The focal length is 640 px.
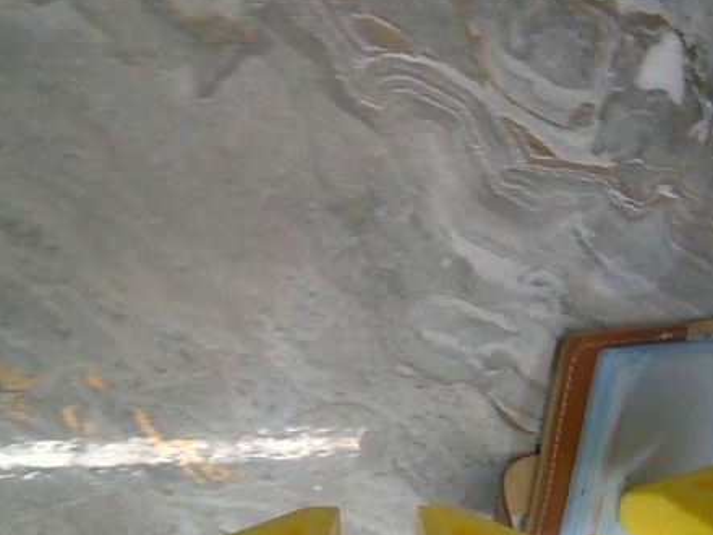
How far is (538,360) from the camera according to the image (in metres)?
0.19

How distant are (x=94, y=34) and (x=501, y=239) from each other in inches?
4.27

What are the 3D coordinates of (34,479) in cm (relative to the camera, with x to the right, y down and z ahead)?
(-6.7, 4.4, 13.0)

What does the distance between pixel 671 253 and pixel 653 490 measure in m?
0.08

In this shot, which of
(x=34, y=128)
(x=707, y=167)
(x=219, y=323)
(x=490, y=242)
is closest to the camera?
(x=34, y=128)

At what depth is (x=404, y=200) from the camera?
0.511 ft

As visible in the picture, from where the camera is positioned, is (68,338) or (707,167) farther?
(707,167)

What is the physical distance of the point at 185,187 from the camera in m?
0.13

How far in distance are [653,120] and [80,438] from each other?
0.18 metres

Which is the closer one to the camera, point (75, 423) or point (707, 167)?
point (75, 423)

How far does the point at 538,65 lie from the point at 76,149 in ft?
0.37

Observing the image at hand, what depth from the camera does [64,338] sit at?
0.416 feet

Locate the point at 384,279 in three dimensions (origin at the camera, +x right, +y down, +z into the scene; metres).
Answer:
(0.007, 0.003, 0.159)

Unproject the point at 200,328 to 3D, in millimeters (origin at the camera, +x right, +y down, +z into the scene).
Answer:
(-34, 13, 140)

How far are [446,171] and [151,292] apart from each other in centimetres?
7.6

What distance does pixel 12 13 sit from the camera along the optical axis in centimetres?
11.1

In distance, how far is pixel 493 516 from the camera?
0.655 feet

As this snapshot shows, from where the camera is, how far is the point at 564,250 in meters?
0.18

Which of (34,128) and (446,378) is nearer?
(34,128)

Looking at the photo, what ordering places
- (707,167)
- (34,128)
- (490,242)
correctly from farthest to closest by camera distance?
(707,167), (490,242), (34,128)

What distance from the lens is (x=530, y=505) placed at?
0.20 metres

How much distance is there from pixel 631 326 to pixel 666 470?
0.208ft

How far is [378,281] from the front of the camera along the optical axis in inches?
6.21
